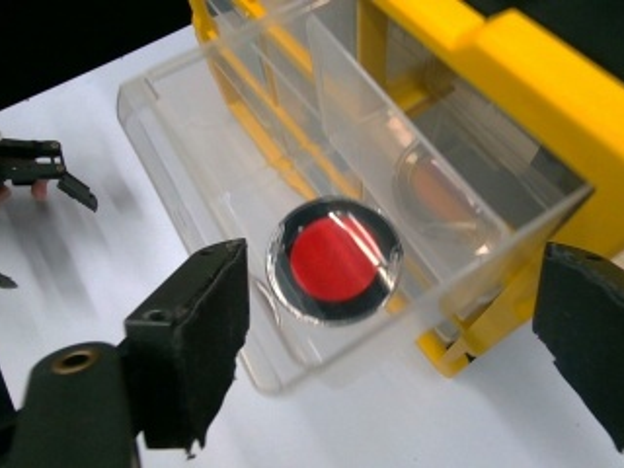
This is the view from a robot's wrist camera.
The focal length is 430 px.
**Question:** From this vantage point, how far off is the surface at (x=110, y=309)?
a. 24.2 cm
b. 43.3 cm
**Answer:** b.

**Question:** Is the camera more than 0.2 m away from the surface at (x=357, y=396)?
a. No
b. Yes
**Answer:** b.

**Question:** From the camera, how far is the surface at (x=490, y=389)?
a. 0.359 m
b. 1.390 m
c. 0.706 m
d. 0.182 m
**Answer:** a.

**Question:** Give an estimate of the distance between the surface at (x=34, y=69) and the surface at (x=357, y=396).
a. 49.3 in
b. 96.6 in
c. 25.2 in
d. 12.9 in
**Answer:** c.

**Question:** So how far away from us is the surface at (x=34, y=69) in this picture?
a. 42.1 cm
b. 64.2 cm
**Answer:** b.

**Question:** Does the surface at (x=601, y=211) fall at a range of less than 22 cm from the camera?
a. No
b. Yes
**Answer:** b.

